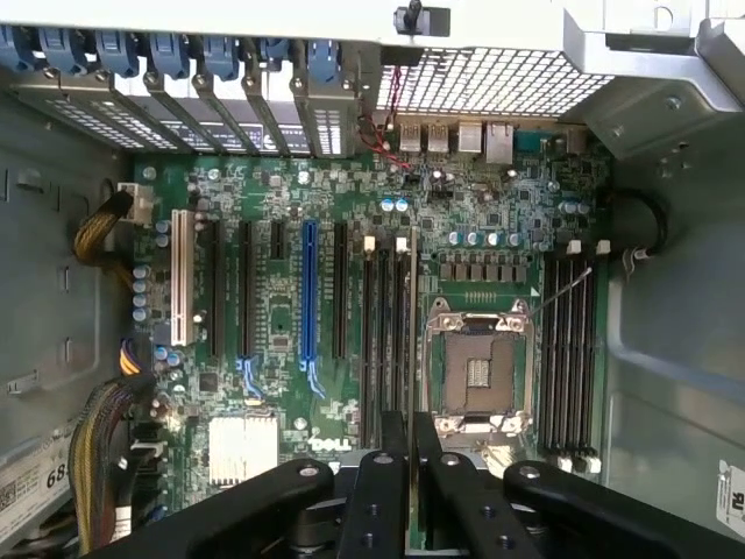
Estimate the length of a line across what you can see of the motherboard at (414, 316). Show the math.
Real size ≈ 31.9 cm
Edge pixels: (134, 334), (604, 304)
Size in the image = √((604 - 134)² + (334 - 304)²) = 471 px
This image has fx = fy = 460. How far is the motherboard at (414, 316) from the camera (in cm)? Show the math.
Depth = focal length · real size / size in the image = 460 · 31.9 / 471 = 31.2 cm
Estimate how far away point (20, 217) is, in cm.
20.6
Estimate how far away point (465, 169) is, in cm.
31.0
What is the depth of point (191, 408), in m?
0.30
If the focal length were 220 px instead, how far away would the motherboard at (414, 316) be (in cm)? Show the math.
Depth = focal length · real size / size in the image = 220 · 31.9 / 471 = 14.9 cm
